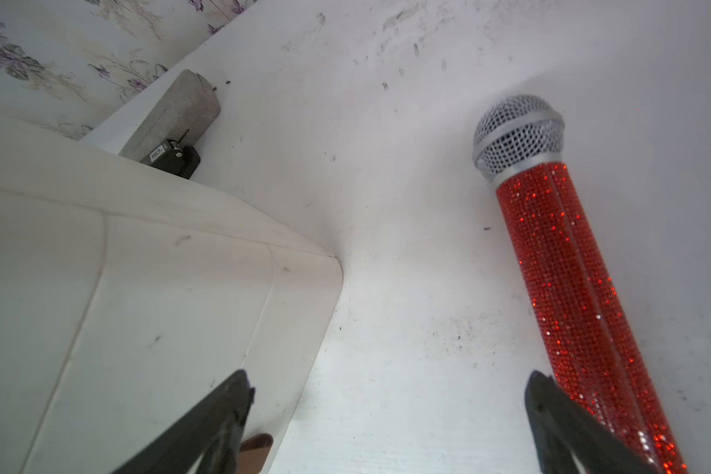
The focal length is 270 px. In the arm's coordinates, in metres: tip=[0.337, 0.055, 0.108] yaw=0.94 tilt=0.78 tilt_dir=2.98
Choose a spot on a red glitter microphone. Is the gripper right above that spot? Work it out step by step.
Red glitter microphone: pixel (601, 372)
Spot straight below the gripper: (446, 343)
Error right in the image ~ 0.078 m
Error up in the image ~ -0.001 m
Image right, in the arm's axes = (cos(yaw), sin(yaw)) = (cos(0.94), sin(0.94)) = (0.590, 0.808)
Image up, in the arm's axes = (-sin(yaw), cos(yaw)) = (-0.808, 0.590)
Move = error right * image right + error up * image up = 0.078 * (0.590, 0.808) + (-0.001) * (-0.808, 0.590) = (0.047, 0.062) m
Goal = tip + move = (0.337, 0.055) + (0.047, 0.062) = (0.384, 0.117) m
Length of the move = sqrt(0.047**2 + 0.062**2) = 0.078 m
Lined up (within 0.02 m)? 0.078 >= 0.02, so no
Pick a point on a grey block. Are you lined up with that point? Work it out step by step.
Grey block: pixel (184, 110)
Spot straight below the gripper: (446, 343)
Error right in the image ~ -0.300 m
Error up in the image ~ 0.231 m
Image right, in the arm's axes = (cos(yaw), sin(yaw)) = (cos(0.94), sin(0.94)) = (0.590, 0.808)
Image up, in the arm's axes = (-sin(yaw), cos(yaw)) = (-0.808, 0.590)
Move = error right * image right + error up * image up = -0.300 * (0.590, 0.808) + 0.231 * (-0.808, 0.590) = (-0.364, -0.106) m
Goal = tip + move = (0.337, 0.055) + (-0.364, -0.106) = (-0.027, -0.051) m
Length of the move = sqrt((-0.364)**2 + (-0.106)**2) = 0.379 m
Lined up (within 0.02 m)? 0.379 >= 0.02, so no
